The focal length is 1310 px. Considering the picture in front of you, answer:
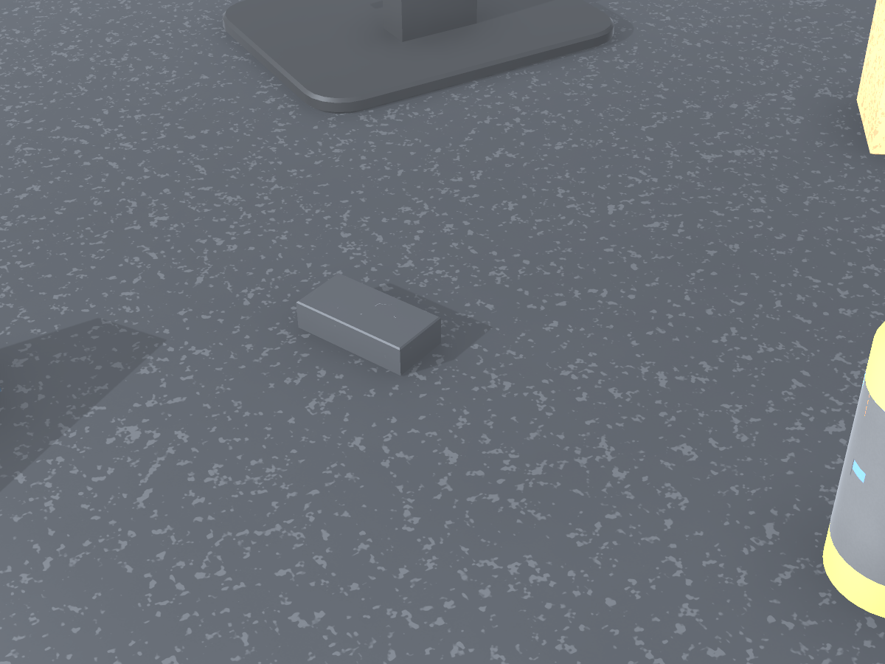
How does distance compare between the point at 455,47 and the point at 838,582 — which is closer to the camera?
the point at 838,582

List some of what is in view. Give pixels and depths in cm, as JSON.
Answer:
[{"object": "block", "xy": [369, 323], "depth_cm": 57.7}]

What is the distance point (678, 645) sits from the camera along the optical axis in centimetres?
45.2

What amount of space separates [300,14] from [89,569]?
0.48 m

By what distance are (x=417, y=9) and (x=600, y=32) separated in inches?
4.67

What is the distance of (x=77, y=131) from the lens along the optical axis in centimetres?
75.5

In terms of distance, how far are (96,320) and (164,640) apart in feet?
0.65

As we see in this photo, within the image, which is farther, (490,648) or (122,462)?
(122,462)

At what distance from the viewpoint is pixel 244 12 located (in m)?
0.86

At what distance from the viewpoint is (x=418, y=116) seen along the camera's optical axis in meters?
0.77

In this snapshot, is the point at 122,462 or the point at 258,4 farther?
the point at 258,4

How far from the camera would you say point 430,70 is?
0.79 meters

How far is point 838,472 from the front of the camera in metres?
0.52

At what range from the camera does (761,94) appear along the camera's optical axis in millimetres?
786

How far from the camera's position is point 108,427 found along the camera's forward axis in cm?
54.6

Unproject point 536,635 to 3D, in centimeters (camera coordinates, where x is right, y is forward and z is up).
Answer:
(3.3, 45.6, -10.5)

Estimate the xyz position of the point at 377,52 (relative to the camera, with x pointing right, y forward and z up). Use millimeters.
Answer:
(-41, 814, 174)

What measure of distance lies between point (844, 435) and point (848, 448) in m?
0.09
